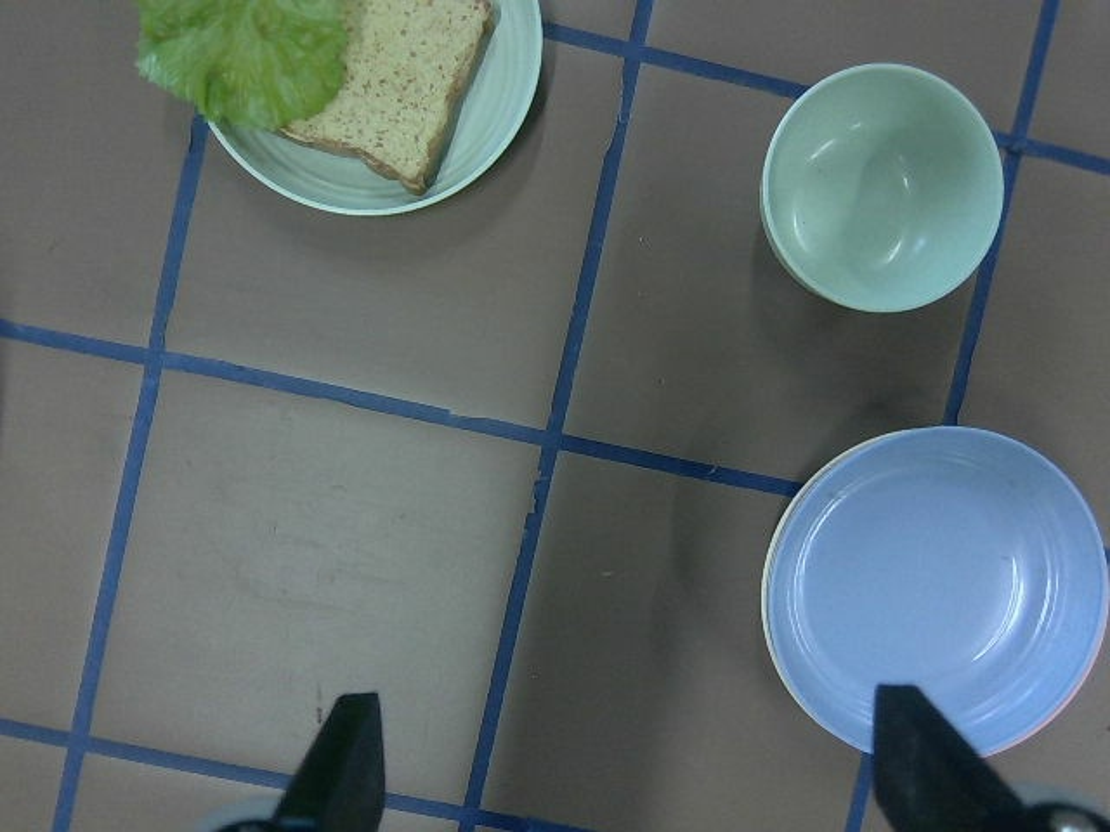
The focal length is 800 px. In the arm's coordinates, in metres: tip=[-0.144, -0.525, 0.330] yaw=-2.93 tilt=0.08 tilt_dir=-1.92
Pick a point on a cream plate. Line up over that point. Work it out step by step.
Cream plate: pixel (321, 181)
Going straight down, the gripper lands at: (556, 494)
Gap right in the image ≈ -0.137 m
Gap up in the image ≈ 0.188 m
Image right, in the arm's axes = (cos(yaw), sin(yaw)) = (cos(-2.93), sin(-2.93)) = (-0.978, -0.210)
Image up, in the arm's axes = (-sin(yaw), cos(yaw)) = (0.210, -0.978)
Move = gap right × image right + gap up × image up = -0.137 × (-0.978, -0.210) + 0.188 × (0.210, -0.978) = (0.173, -0.155) m
New position = tip + move = (-0.144, -0.525) + (0.173, -0.155) = (0.029, -0.680) m
Length of the move = √(0.173² + (-0.155)²) = 0.232 m
Already lined up (within 0.02 m)? 0.232 ≥ 0.02, so no
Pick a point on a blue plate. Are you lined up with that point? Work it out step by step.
Blue plate: pixel (939, 559)
Going straight down, the gripper lands at: (556, 494)
Gap right in the image ≈ 0.237 m
Gap up in the image ≈ -0.044 m
Image right, in the arm's axes = (cos(yaw), sin(yaw)) = (cos(-2.93), sin(-2.93)) = (-0.978, -0.210)
Image up, in the arm's axes = (-sin(yaw), cos(yaw)) = (0.210, -0.978)
Move = gap right × image right + gap up × image up = 0.237 × (-0.978, -0.210) + (-0.044) × (0.210, -0.978) = (-0.241, -0.007) m
New position = tip + move = (-0.144, -0.525) + (-0.241, -0.007) = (-0.385, -0.532) m
Length of the move = √((-0.241)² + (-0.007)²) = 0.241 m
Lined up (within 0.02 m)? 0.241 ≥ 0.02, so no
